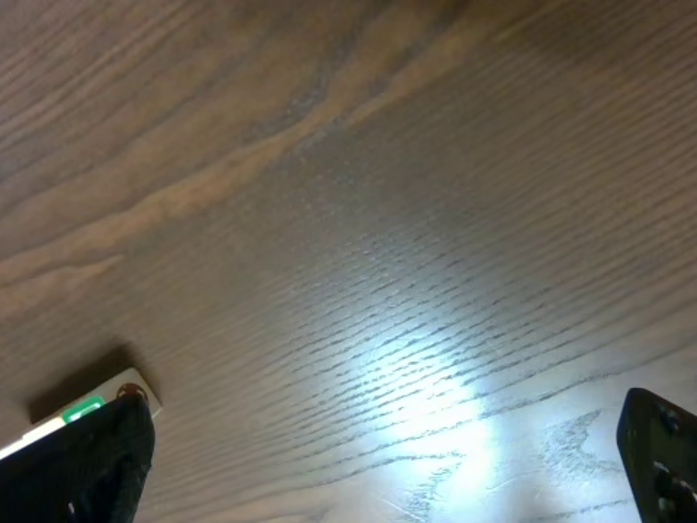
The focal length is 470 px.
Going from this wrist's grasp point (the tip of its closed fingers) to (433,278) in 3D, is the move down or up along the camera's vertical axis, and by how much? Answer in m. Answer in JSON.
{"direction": "up", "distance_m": 0.026}

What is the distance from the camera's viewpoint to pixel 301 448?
266mm

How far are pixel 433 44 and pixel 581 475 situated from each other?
0.737ft

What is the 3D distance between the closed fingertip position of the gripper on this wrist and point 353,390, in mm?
159

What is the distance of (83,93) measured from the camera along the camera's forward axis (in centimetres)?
23.9

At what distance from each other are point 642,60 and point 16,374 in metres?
0.369

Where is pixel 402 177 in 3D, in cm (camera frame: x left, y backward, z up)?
(-2.6, -21.8, 3.9)

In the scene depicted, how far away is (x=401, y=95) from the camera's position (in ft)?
0.687

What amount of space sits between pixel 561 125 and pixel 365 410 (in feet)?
0.558

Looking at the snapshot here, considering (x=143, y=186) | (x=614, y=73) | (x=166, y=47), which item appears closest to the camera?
(x=614, y=73)

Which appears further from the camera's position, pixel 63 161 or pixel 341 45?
pixel 63 161

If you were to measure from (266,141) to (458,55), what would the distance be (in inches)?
3.77

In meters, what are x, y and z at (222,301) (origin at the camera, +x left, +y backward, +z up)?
(0.066, -0.252, -0.021)

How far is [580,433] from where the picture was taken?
0.758 feet

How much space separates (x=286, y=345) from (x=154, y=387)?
86 millimetres

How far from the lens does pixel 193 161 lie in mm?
236

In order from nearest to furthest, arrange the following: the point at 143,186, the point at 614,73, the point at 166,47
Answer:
the point at 614,73
the point at 166,47
the point at 143,186

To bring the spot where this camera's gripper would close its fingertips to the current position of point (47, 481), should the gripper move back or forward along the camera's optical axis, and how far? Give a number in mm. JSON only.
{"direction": "back", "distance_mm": 22}

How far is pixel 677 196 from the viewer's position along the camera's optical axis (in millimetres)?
196

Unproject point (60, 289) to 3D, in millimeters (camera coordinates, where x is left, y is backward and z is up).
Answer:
(160, -271, -16)

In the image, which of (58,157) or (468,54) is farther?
(58,157)

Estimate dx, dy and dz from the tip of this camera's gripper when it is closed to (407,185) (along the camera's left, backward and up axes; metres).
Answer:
(-0.022, -0.124, 0.070)

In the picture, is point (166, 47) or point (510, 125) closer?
point (510, 125)

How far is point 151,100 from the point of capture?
9.17 inches

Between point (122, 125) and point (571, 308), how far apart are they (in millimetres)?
236

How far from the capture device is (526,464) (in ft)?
0.790

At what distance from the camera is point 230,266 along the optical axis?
0.247 meters
